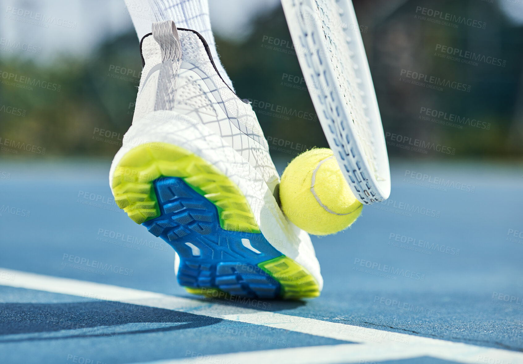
<question>How wide is the shoe sole at column 205, row 225, for grasping purposes?
A: 0.149 m
B: 0.082 m</question>
<answer>B</answer>
<question>How wide is the white tennis shoe at column 207, row 177, for grasping purposes?
A: 0.118 m
B: 0.256 m</question>
<answer>A</answer>
<question>How wide is the yellow-green sole tread at column 210, row 188, for grasping purposes?
A: 0.043 m
B: 0.088 m
C: 0.010 m
D: 0.021 m</question>
<answer>B</answer>
<question>How wide is the tennis ball at column 317, row 193, for grasping purposes?
A: 0.070 m
B: 0.144 m</question>
<answer>A</answer>
<question>Distance between the tennis ball at column 317, row 193 and the blue rubber outsole at column 210, row 244 please
A: 0.097 m
B: 0.202 m
C: 0.424 m</question>
<answer>A</answer>
